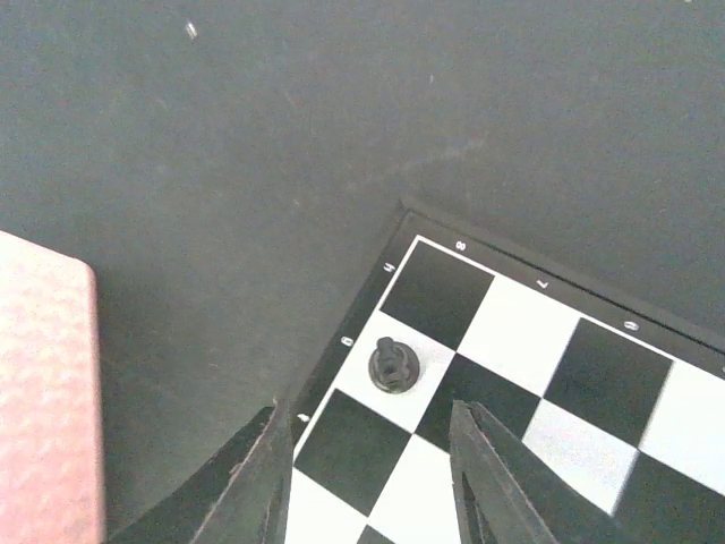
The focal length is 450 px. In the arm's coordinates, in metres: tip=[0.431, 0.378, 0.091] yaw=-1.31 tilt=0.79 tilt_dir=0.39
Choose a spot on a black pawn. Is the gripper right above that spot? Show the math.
Black pawn: at (393, 367)
Spot straight below the gripper: (393, 427)
Error right in the image ~ 0.002 m
Error up in the image ~ 0.019 m
Image right, in the arm's axes = (cos(yaw), sin(yaw)) = (cos(-1.31), sin(-1.31)) = (0.258, -0.966)
Image up, in the arm's axes = (-sin(yaw), cos(yaw)) = (0.966, 0.258)
Move = error right * image right + error up * image up = 0.002 * (0.258, -0.966) + 0.019 * (0.966, 0.258) = (0.019, 0.003) m
Target = tip + move = (0.431, 0.378) + (0.019, 0.003) = (0.450, 0.381) m
Distance to move = sqrt(0.019**2 + 0.003**2) = 0.019 m
Lined up (within 0.02 m)? 0.019 < 0.02, so yes
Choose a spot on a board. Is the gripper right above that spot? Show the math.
Board: at (610, 390)
Spot straight below the gripper: (393, 427)
Error right in the image ~ 0.072 m
Error up in the image ~ 0.011 m
Image right, in the arm's axes = (cos(yaw), sin(yaw)) = (cos(-1.31), sin(-1.31)) = (0.258, -0.966)
Image up, in the arm's axes = (-sin(yaw), cos(yaw)) = (0.966, 0.258)
Move = error right * image right + error up * image up = 0.072 * (0.258, -0.966) + 0.011 * (0.966, 0.258) = (0.029, -0.067) m
Target = tip + move = (0.431, 0.378) + (0.029, -0.067) = (0.460, 0.311) m
Distance to move = sqrt(0.029**2 + (-0.067)**2) = 0.073 m
Lined up (within 0.02 m)? 0.073 >= 0.02, so no
